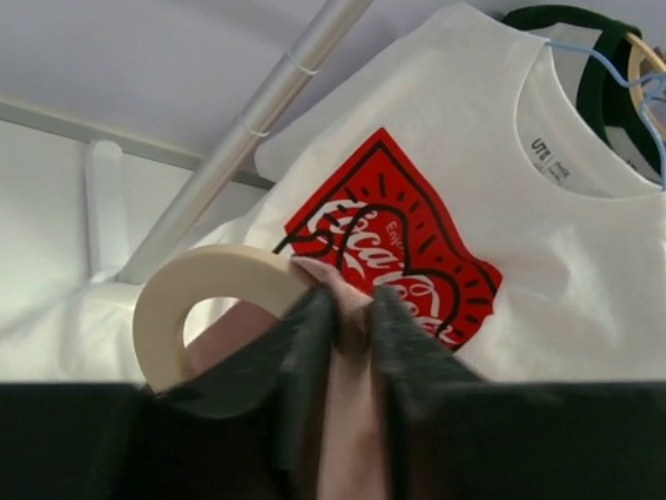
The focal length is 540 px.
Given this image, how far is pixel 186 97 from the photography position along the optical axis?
0.631 metres

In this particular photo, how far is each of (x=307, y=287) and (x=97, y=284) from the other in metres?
0.363

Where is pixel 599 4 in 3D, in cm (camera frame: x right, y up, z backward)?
(32.3, 29.8, -61.9)

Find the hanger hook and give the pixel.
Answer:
(197, 289)

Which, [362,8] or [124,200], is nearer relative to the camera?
[362,8]

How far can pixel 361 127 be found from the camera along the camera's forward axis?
1.816 feet

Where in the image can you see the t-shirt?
[348,449]

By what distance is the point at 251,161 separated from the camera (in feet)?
2.373

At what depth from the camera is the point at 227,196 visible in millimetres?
678

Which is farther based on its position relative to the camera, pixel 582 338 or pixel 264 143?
pixel 264 143

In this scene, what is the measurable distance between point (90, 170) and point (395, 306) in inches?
20.44

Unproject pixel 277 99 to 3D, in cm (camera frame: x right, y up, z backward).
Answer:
(-3.4, 9.3, -33.5)

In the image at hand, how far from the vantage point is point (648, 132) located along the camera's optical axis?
1.481ft

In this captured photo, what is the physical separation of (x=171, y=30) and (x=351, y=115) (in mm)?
205

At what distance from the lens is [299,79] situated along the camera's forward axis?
0.324 metres

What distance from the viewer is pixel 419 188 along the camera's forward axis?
0.540m

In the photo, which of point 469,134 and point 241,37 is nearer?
point 469,134

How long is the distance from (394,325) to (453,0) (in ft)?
1.880

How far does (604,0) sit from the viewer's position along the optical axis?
615 millimetres
